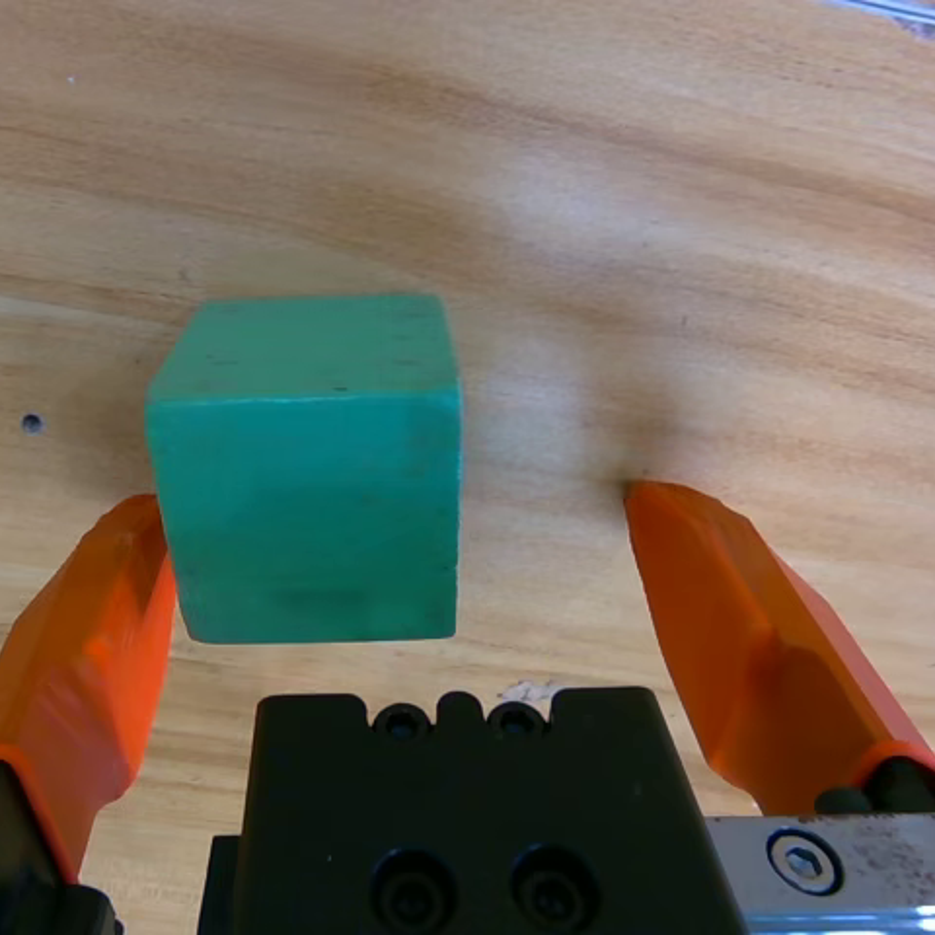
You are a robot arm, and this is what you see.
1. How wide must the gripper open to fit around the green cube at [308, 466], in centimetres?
3.9 centimetres
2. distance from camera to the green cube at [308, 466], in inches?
3.9 inches
